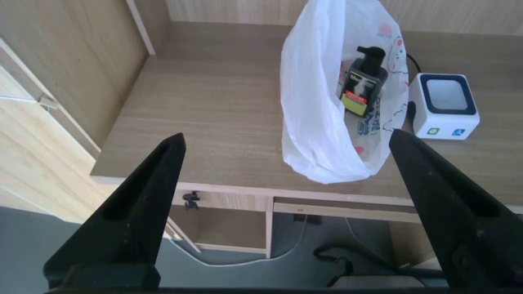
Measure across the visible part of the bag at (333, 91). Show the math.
True size ≈ 21.2 cm
Opposite edges: (281, 91), (407, 91)
Apparent size = 407 − 281 = 126 px
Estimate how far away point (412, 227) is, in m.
0.98
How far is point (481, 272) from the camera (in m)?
0.07
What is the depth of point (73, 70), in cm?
45.7
